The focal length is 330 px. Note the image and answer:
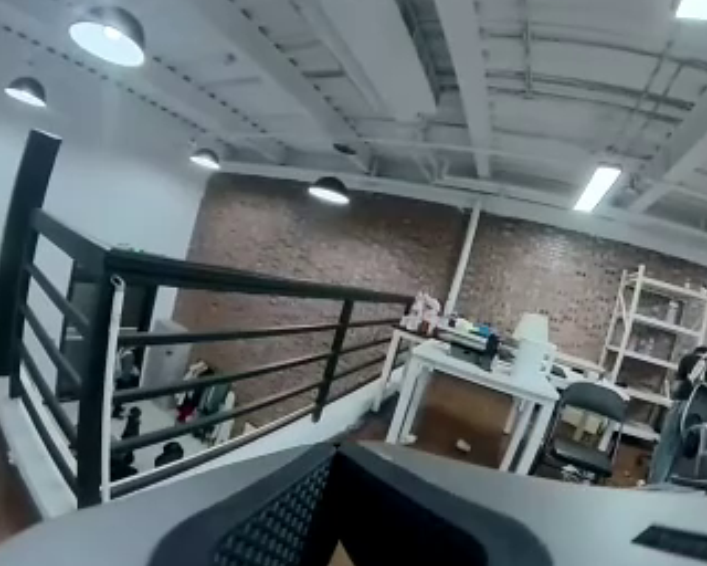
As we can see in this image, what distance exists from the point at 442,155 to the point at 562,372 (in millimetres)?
3213

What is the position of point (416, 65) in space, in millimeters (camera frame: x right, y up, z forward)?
(494, 1675, 2270)

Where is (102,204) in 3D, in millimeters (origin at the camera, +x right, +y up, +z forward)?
(-4545, 1405, 5093)

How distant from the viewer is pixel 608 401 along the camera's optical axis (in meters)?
1.91

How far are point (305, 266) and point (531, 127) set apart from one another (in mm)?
4138

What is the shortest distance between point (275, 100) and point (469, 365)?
432.3cm

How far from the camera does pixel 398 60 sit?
2267mm

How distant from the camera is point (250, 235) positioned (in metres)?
6.52

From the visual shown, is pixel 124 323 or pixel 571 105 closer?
pixel 571 105

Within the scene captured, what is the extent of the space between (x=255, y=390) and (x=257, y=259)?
2.54m

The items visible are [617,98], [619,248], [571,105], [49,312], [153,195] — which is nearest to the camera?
[617,98]

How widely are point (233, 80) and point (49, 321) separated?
5199mm

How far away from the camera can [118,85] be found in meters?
4.53

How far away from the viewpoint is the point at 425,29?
7.460ft

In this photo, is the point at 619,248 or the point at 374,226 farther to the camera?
the point at 374,226

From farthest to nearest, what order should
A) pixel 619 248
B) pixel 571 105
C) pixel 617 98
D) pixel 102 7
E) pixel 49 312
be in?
pixel 49 312, pixel 619 248, pixel 571 105, pixel 617 98, pixel 102 7

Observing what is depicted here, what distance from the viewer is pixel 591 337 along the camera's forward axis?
402.7 cm

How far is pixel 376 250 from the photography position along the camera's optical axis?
5.38 meters

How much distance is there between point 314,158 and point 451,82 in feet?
12.03

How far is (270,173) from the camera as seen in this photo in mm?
6431

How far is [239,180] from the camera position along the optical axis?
686.3 centimetres

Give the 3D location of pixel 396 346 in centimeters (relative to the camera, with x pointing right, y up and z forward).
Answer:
(35.3, -51.7, 269.9)

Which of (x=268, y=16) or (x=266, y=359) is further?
(x=266, y=359)
